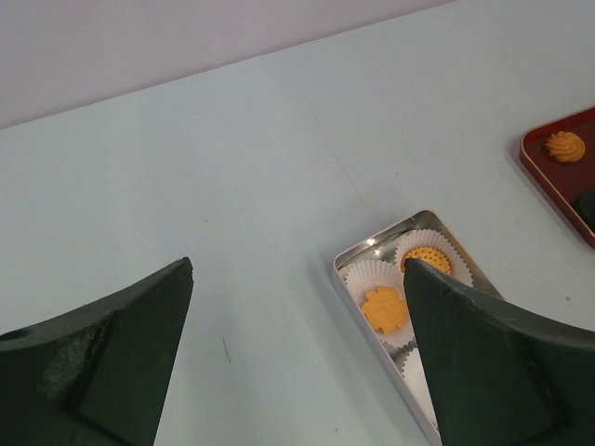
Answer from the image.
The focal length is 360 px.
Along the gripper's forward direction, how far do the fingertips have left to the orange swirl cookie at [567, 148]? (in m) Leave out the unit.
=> 0.247
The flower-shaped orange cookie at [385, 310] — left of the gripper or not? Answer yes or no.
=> No
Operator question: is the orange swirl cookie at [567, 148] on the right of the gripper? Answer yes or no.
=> Yes
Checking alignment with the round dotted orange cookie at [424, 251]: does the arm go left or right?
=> right
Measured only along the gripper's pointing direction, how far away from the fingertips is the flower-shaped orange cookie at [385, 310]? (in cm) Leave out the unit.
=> 7.4
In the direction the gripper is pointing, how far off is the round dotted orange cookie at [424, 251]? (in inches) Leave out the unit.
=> 5.1
